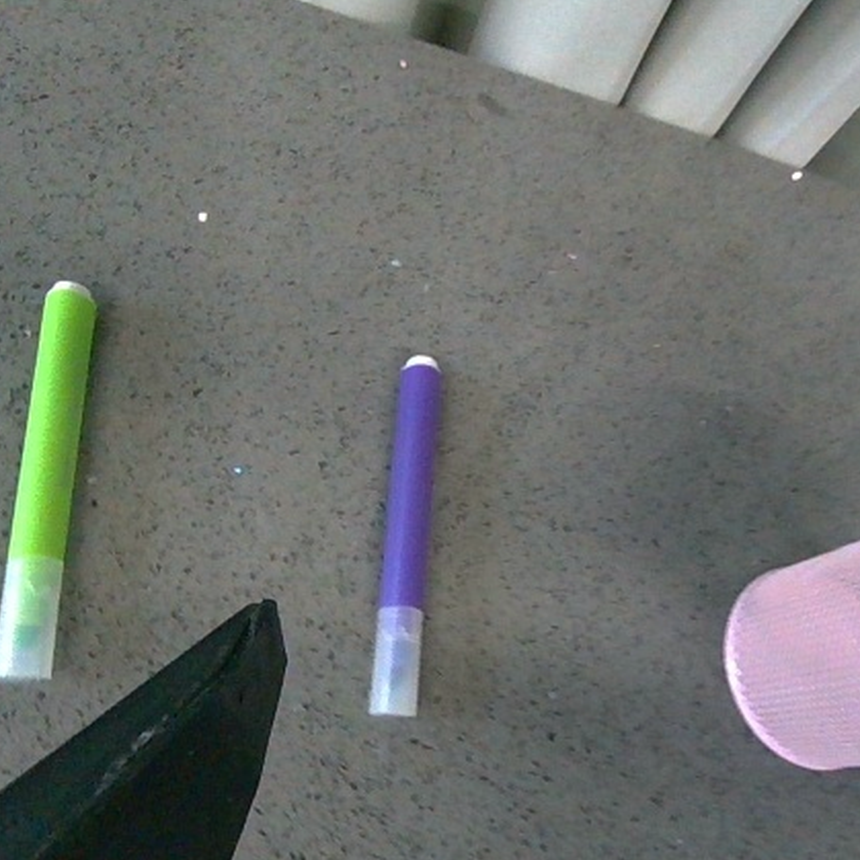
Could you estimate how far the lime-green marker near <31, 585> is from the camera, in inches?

9.5 in

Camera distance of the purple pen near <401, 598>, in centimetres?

27.6 cm

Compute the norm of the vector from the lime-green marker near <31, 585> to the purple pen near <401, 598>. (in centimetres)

11.0 cm

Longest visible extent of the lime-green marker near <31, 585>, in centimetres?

13.1 cm

